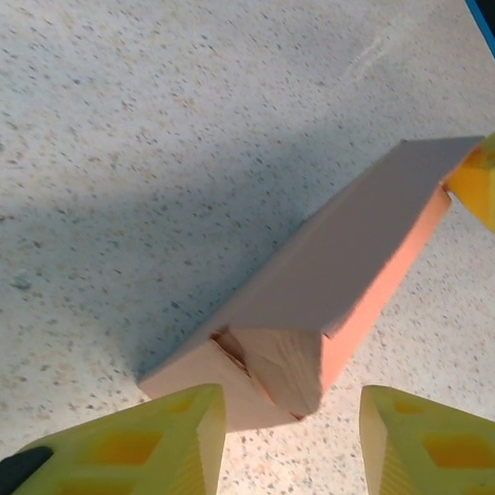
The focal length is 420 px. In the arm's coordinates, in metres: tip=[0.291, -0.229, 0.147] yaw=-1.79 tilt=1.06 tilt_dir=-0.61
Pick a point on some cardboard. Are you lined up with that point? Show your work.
Cardboard: at (280, 341)
Where the gripper would land if lowered straight down: (133, 432)
Error right in the image ≈ 0.006 m
Error up in the image ≈ 0.019 m
Image right, in the arm's axes = (cos(yaw), sin(yaw)) = (cos(-1.79), sin(-1.79)) = (-0.217, -0.976)
Image up, in the arm's axes = (-sin(yaw), cos(yaw)) = (0.976, -0.217)
Move = error right · image right + error up · image up = 0.006 · (-0.217, -0.976) + 0.019 · (0.976, -0.217) = (0.017, -0.010) m
Goal = tip + move = (0.291, -0.229) + (0.017, -0.010) = (0.308, -0.239) m
Distance to move = √(0.017² + (-0.010)²) = 0.01972 m
Lined up (within 0.02 m)? 0.01972 < 0.02, so yes
